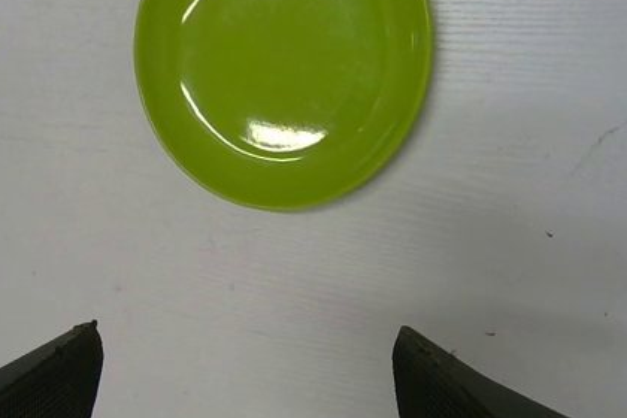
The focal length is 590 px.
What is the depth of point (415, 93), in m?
0.271
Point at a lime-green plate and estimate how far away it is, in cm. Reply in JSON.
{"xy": [285, 36], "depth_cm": 28.8}
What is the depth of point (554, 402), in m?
0.296
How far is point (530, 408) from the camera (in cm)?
9.1
